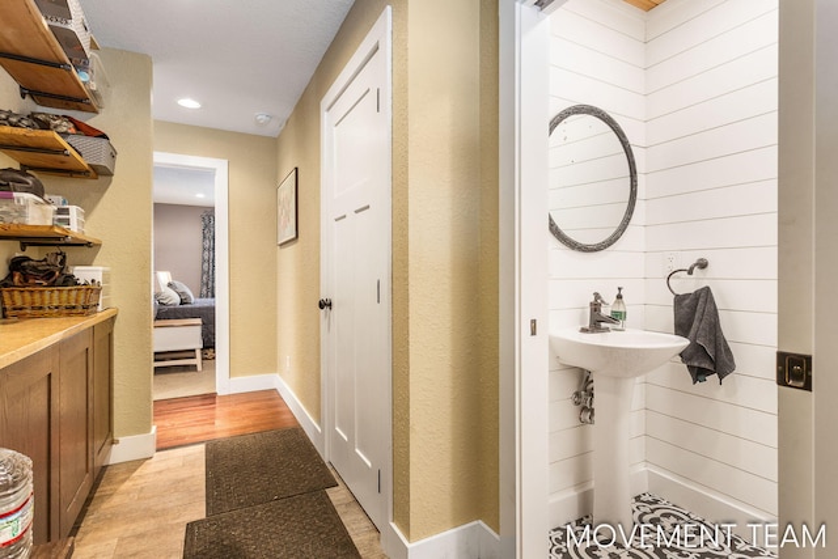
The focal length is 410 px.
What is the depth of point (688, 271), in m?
1.930
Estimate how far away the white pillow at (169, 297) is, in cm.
539.5
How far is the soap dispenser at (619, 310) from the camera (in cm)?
191.9
